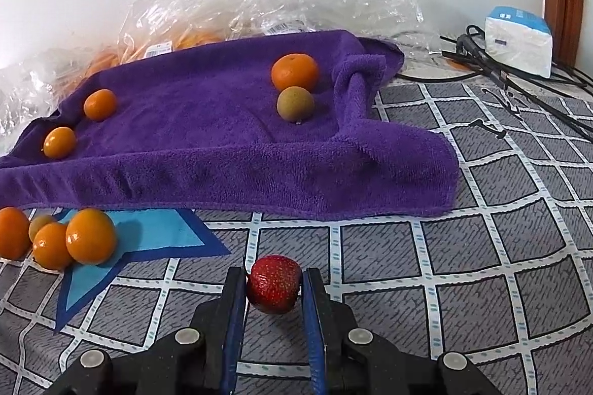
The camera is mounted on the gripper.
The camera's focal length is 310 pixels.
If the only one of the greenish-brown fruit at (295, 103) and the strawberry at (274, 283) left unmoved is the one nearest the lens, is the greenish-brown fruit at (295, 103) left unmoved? no
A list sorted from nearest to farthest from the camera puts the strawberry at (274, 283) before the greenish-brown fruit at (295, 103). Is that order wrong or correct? correct
